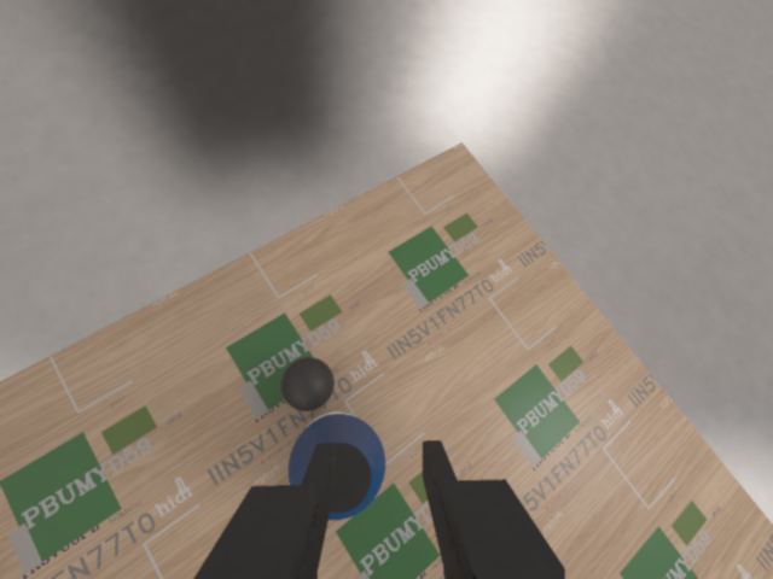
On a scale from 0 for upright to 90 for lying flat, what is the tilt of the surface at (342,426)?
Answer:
about 30°
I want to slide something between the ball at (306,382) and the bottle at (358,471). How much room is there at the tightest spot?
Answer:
about 0.2 inches
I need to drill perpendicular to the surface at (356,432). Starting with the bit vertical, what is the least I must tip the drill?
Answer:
about 60°
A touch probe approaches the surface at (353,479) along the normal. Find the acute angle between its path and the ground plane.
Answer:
about 90°
